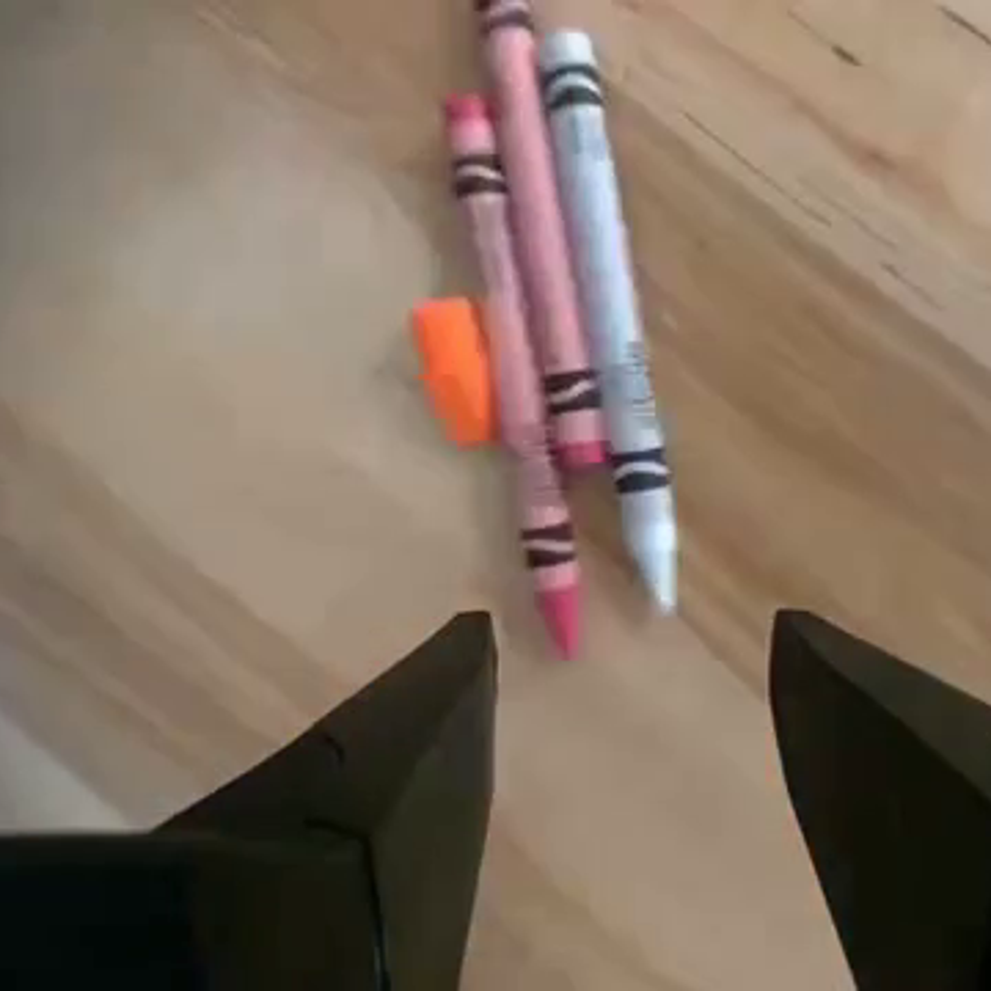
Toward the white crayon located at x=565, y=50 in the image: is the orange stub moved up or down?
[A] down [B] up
[B]
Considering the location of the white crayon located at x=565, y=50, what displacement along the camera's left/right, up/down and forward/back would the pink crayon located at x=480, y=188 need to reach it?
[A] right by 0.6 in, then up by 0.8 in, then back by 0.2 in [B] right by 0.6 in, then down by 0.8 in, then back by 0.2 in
[A]
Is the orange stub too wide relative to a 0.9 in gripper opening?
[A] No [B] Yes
[A]
